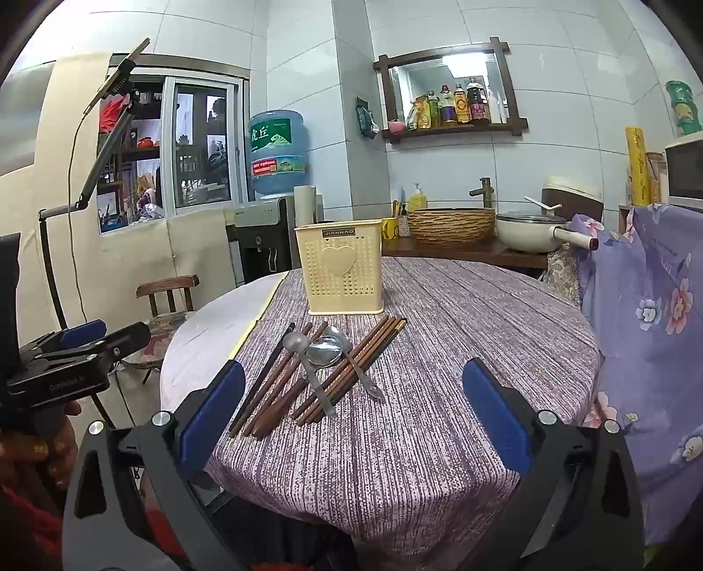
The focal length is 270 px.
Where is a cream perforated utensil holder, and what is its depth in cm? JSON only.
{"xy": [340, 254], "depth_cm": 43.4}
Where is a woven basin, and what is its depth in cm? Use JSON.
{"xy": [443, 225], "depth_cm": 93.4}
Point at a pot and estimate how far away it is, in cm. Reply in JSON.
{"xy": [530, 233], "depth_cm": 73.4}
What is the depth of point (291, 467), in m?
0.17
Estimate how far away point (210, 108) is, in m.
1.02
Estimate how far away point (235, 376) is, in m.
0.10
